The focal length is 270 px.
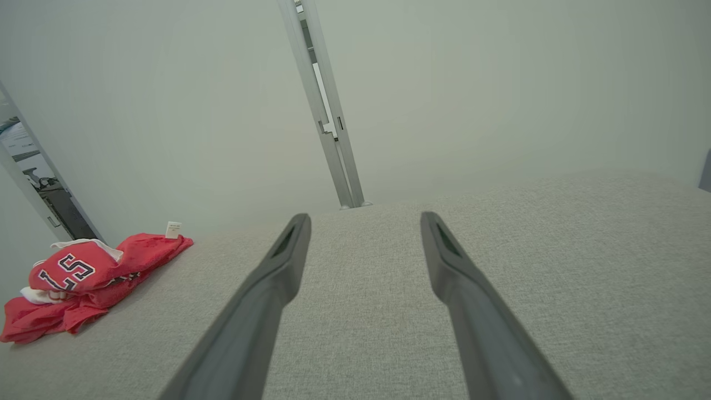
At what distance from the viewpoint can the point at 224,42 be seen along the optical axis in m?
0.694

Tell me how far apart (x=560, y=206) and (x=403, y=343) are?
0.932 feet

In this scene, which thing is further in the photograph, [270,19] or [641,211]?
[270,19]

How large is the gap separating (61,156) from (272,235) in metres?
0.992

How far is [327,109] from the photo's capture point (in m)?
0.731

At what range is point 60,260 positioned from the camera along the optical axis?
38.5 cm

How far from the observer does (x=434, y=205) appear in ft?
1.454

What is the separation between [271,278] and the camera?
0.079 meters

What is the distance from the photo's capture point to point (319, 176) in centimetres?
80.9

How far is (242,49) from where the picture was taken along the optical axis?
0.695 metres

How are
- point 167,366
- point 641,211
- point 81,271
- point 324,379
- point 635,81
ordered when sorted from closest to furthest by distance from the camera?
point 324,379 → point 167,366 → point 641,211 → point 81,271 → point 635,81

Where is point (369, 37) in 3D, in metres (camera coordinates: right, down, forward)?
(0.033, -0.380, 0.642)

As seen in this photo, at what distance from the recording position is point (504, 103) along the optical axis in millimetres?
657

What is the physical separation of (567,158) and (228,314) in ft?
2.805

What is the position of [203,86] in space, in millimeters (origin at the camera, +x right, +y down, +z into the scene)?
(-420, -309, 748)

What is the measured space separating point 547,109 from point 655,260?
1.695ft

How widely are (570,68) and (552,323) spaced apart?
0.644 metres

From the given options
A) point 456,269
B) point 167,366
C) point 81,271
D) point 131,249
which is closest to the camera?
point 456,269

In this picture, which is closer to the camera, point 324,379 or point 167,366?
point 324,379

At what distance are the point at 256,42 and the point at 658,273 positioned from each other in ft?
2.715

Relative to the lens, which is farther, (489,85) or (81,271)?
(489,85)

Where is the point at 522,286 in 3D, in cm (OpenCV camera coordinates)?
(15.8, 8.2, 25.8)

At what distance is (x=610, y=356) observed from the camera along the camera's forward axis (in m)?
0.188
